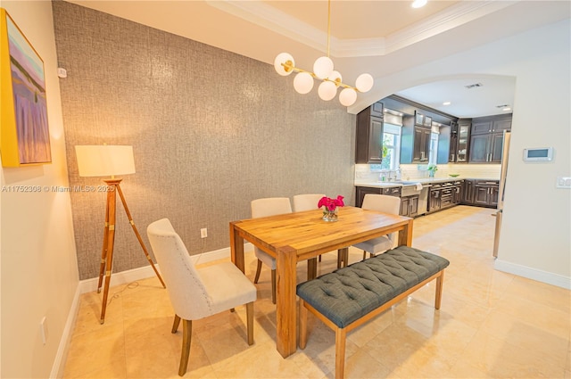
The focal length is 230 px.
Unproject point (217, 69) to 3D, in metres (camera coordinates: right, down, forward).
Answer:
(-0.83, -1.46, 2.83)

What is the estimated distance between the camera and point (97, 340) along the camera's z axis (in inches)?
67.7

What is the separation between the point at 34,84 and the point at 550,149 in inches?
169

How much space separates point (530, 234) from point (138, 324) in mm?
4002

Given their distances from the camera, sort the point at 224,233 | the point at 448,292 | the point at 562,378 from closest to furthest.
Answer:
1. the point at 562,378
2. the point at 448,292
3. the point at 224,233

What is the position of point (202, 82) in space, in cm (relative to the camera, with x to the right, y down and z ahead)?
(-97, -126, 274)

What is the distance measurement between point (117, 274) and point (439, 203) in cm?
670

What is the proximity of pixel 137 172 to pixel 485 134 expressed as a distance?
28.6 feet

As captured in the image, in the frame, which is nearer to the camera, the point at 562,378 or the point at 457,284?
the point at 562,378

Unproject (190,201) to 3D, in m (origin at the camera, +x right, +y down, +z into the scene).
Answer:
(-1.13, 0.14, 2.78)

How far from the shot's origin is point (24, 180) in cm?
119

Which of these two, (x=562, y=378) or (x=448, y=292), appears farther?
(x=448, y=292)

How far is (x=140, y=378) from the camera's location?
1.42 metres

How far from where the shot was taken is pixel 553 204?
2.43 metres

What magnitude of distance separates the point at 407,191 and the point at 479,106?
3.27m

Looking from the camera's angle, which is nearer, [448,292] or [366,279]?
[366,279]

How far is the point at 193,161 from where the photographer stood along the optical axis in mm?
2752

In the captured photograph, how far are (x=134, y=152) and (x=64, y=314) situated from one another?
1.47 meters

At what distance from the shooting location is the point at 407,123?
5.54m

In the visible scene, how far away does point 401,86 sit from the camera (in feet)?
11.8

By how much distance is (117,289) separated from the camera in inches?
93.6

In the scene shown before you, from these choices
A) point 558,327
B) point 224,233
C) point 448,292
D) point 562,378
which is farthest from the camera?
point 224,233

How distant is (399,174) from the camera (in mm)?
5699
